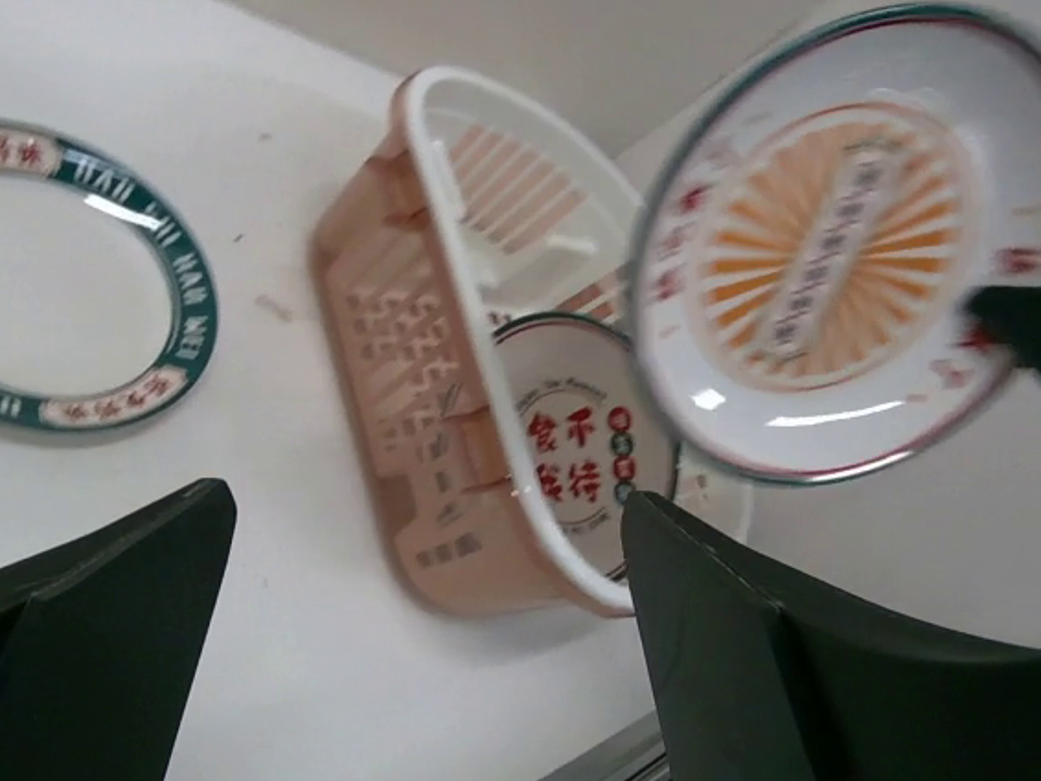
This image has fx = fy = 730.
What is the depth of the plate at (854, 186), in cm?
28.8
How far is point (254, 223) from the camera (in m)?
0.557
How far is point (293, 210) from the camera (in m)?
0.591
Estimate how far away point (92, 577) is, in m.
0.095
